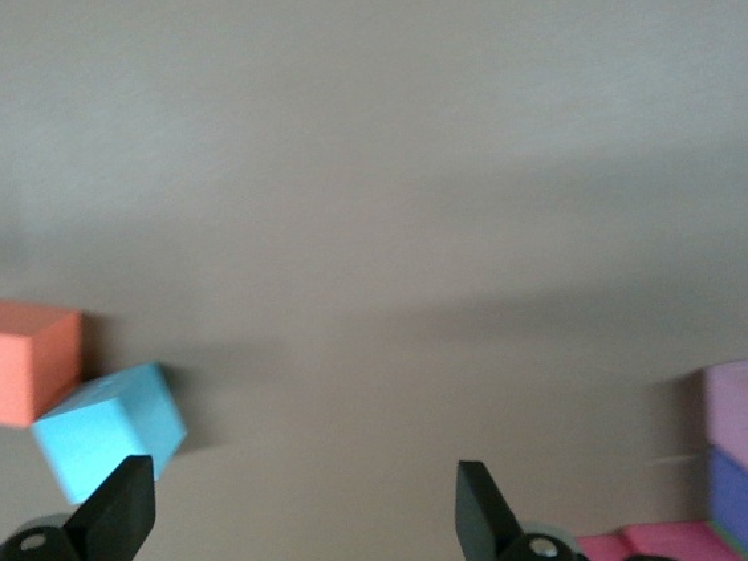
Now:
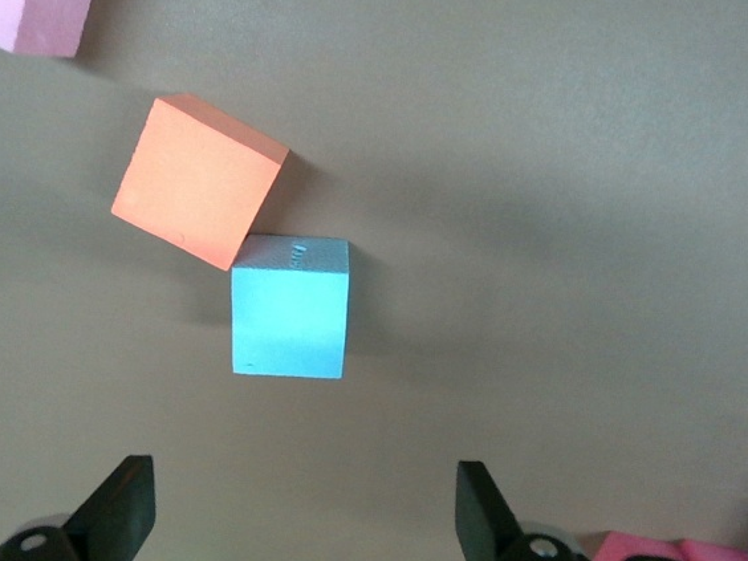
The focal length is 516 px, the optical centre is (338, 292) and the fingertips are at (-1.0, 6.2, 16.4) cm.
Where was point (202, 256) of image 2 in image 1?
[6, 424]
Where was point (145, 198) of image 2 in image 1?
out of view
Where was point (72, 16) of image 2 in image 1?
out of view
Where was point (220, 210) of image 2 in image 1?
[2, 384]
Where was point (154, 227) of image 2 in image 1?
out of view
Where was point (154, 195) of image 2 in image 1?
out of view
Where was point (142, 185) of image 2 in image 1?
out of view
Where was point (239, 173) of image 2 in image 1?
[2, 353]
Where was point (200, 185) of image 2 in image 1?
out of view
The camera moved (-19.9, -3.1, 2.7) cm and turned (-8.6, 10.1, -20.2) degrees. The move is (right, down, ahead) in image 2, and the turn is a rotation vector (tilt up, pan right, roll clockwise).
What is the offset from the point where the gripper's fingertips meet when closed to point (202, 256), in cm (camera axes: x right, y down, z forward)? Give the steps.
Match in image 1: (6, 424)
Lens distortion: small
Without the rotation = (6, 424) rotated by (8.6, -10.1, 20.2) degrees = (-151, 203)
Shift in x = -151 − 202 = -353 px
Pixels from centre = -151 − 338 = -489 px
Depth = (focal length × move right − pixels from centre × move ahead) ÷ shift = (516 × (-19.9) − (-489) × 2.7) ÷ (-353) = (-10268.4 − (-1320.3)) ÷ (-353) = -8948.1 ÷ (-353) = 25.3 cm
Right of the camera = (x − centre x) × depth ÷ focal length = (202 − 338) × 25.3 ÷ 516 = -6.7 cm
Down from the camera = (y − centre y) × depth ÷ focal length = (256 − 292) × 25.3 ÷ 516 = -1.8 cm
From the fingertips = (right, down, depth) − fingertips = (-6.7, -1.8, 25.3) − (-1.0, 6.2, 16.4) = (-5.7, -8.0, 8.9) cm
Between the fingers? no
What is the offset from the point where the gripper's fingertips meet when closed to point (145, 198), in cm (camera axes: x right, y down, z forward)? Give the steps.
Match in image 1: out of view, so can't triangulate
Estimated depth ≈ 24.0 cm
Right of the camera = (x − centre x) × depth ÷ focal length = (145 − 338) × 24.0 ÷ 516 = -9.0 cm
Down from the camera = (y − centre y) × depth ÷ focal length = (198 − 292) × 24.0 ÷ 516 = -4.4 cm
From the fingertips = (right, down, depth) − fingertips = (-9.0, -4.4, 24.0) − (-1.0, 6.2, 16.4) = (-8.0, -10.6, 7.6) cm
Between the fingers? no
